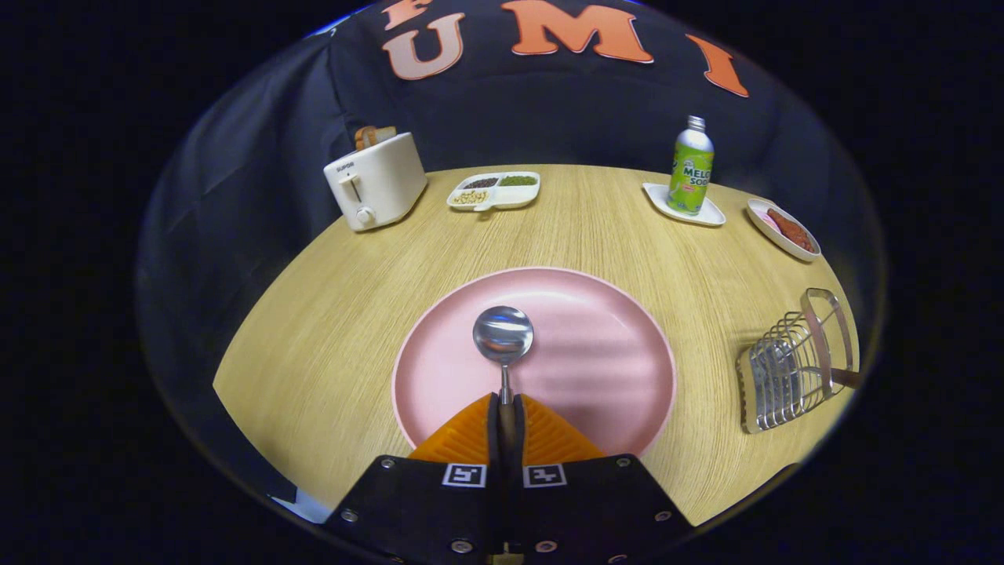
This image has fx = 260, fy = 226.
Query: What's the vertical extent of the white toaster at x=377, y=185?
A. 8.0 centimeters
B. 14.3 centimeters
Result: B.
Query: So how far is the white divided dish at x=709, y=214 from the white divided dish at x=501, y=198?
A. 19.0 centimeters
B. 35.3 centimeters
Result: B.
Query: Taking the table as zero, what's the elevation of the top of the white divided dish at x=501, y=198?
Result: 2.0 centimeters
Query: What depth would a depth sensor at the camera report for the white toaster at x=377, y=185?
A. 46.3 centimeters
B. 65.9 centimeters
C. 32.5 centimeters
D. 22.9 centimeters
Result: C.
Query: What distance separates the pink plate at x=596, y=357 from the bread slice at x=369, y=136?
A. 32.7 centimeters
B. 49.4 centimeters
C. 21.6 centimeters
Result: B.
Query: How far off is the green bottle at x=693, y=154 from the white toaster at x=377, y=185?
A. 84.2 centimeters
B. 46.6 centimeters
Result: B.
